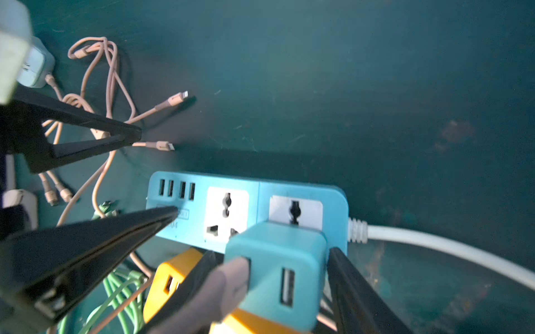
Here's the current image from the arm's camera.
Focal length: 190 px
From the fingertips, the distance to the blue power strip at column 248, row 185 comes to 48 mm.
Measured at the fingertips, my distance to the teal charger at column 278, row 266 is 17 mm.
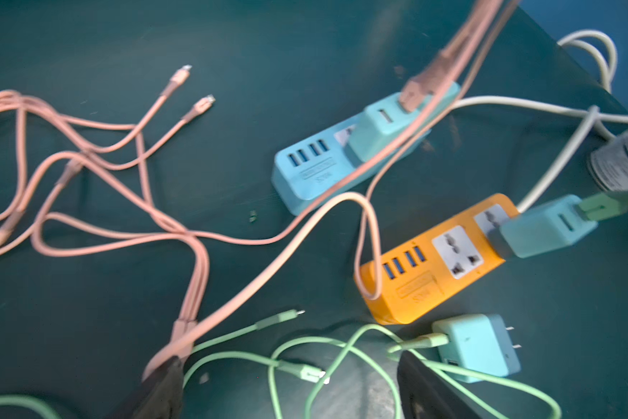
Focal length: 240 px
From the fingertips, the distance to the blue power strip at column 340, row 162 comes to 155 mm.
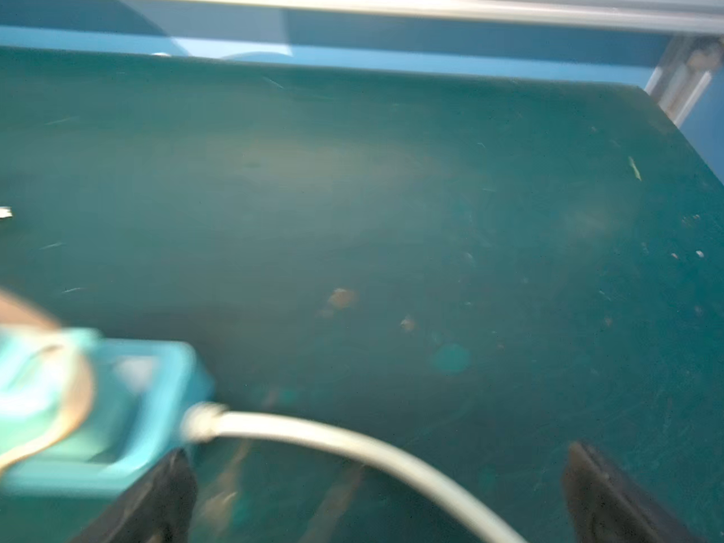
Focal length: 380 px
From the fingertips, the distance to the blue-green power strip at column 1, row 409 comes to 115 mm.
